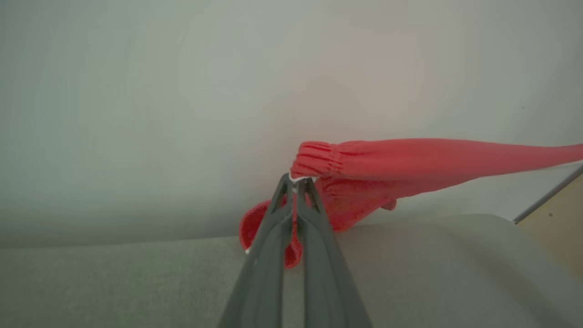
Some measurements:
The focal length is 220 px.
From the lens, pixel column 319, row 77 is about 0.268 m away.
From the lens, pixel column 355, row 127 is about 0.339 m away.
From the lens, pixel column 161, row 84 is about 0.217 m away.
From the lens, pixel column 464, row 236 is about 0.340 m away.
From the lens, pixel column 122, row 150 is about 0.247 m away.
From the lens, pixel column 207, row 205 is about 0.350 m away.
